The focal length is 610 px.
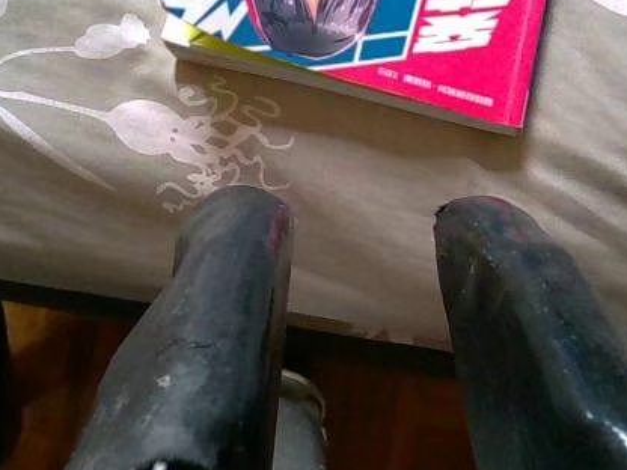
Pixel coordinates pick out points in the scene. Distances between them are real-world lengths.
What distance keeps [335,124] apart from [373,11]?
0.047 m

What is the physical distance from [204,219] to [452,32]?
0.595 ft

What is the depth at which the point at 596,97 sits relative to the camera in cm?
22.8

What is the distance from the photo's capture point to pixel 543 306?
0.214 ft

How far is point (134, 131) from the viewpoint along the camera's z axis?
0.240 meters

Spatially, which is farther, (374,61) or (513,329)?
(374,61)

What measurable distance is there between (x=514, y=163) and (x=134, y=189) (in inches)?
6.03

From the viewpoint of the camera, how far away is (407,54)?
9.01 inches

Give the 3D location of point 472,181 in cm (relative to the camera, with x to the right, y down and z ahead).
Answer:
(6.2, -2.1, 23.4)

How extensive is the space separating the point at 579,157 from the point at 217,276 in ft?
0.662

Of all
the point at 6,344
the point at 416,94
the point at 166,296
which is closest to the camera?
the point at 166,296

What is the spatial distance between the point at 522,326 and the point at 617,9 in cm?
21.6

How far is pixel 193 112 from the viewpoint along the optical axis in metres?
0.238

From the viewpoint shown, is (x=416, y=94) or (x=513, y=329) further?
(x=416, y=94)

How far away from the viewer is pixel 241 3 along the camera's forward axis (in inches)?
9.06

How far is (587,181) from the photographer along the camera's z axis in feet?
0.753

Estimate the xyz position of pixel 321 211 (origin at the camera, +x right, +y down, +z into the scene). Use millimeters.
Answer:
(3, -9, 243)

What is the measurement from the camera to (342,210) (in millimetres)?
241

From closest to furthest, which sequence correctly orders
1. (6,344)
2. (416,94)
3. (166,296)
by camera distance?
(166,296), (416,94), (6,344)

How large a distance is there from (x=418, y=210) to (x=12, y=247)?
18.2 cm

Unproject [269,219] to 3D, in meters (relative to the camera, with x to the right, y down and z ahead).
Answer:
(-0.006, -0.002, 0.081)

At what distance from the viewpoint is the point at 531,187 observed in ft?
0.761

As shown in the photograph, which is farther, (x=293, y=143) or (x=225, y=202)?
(x=293, y=143)
